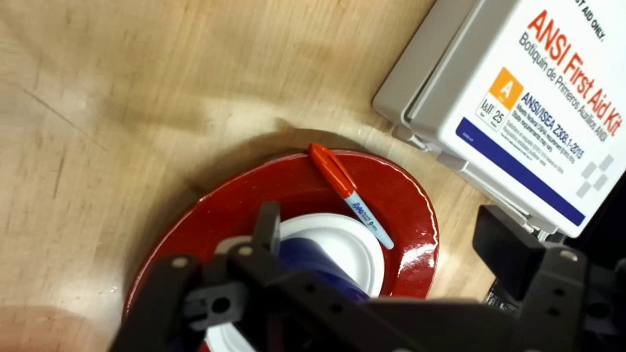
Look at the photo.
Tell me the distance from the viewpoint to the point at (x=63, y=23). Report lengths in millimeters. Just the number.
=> 171
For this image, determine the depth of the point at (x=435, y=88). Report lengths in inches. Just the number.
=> 8.6
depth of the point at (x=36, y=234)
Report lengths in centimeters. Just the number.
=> 19.9
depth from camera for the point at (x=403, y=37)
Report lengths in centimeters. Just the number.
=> 25.3
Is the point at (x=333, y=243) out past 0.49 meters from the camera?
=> no
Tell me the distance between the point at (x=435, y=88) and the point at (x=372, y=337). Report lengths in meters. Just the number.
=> 0.181
